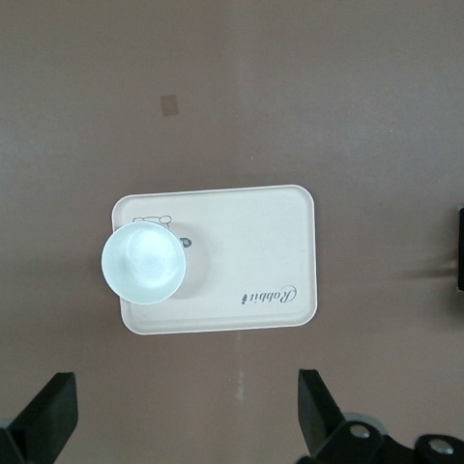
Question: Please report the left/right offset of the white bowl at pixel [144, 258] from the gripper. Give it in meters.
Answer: left 0.094 meters

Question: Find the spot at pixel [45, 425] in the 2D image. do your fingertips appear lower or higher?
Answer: higher

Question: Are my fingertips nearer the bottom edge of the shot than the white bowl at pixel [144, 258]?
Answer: yes

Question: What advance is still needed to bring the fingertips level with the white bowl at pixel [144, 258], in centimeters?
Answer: 40.5 centimeters

